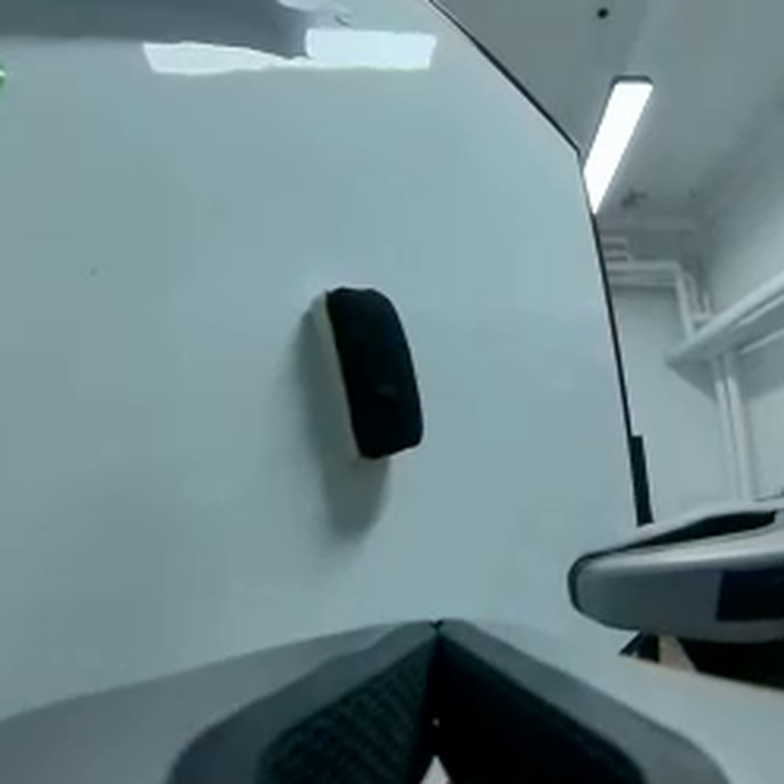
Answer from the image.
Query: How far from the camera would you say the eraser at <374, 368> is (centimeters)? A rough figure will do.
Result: 29 centimeters.
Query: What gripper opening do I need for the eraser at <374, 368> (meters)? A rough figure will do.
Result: 0.05 meters.
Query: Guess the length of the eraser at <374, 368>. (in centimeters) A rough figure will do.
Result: 11 centimeters.
